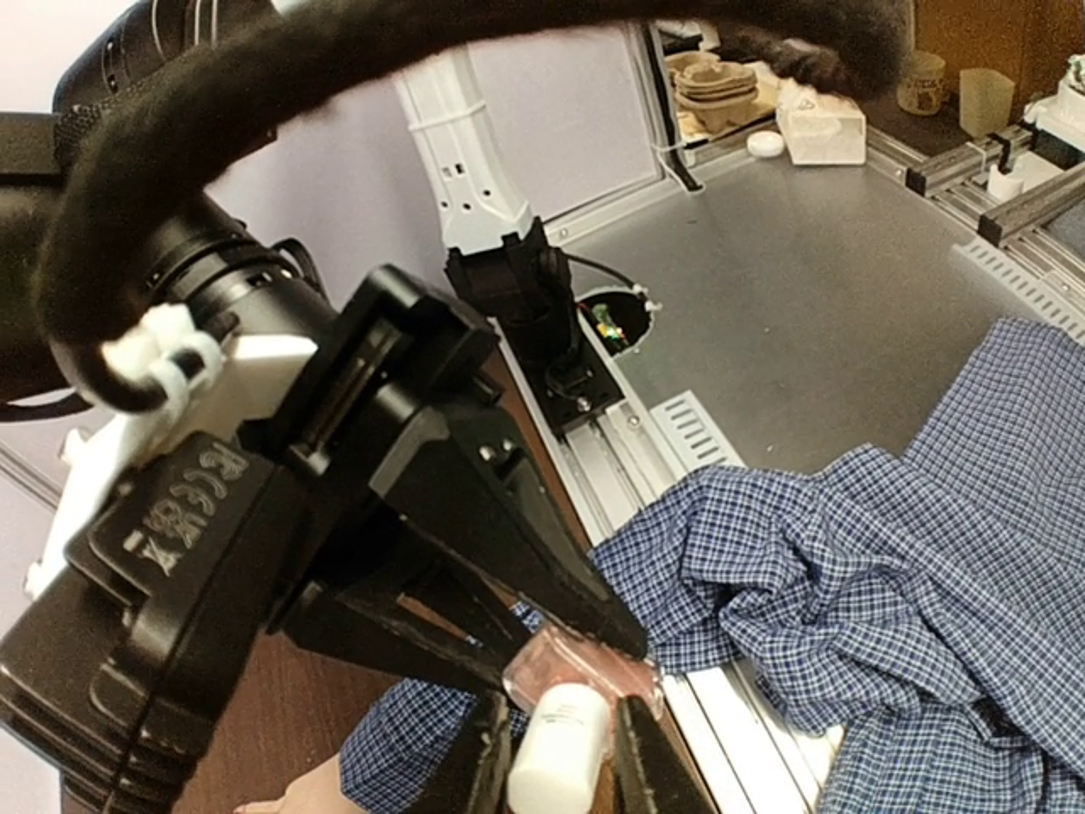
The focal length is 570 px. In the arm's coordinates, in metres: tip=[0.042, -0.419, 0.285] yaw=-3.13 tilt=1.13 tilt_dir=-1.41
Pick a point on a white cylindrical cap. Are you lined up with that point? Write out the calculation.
White cylindrical cap: pixel (560, 758)
Spot straight below the gripper: (564, 720)
Offset right in the picture ~ 0.000 m
Offset up in the picture ~ -0.008 m
Picture right, in the arm's axes = (cos(yaw), sin(yaw)) = (cos(-3.13), sin(-3.13)) = (-1.000, -0.012)
Picture up, in the arm's axes = (-sin(yaw), cos(yaw)) = (0.012, -1.000)
Move = offset right * picture right + offset up * picture up = 0.000 * (-1.000, -0.012) + (-0.008) * (0.012, -1.000) = (0.000, 0.008) m
Goal = tip + move = (0.042, -0.419) + (0.000, 0.008) = (0.042, -0.411) m
Length of the move = sqrt(0.000**2 + 0.008**2) = 0.008 m
Lined up (within 0.02 m)? 0.008 < 0.02, so yes
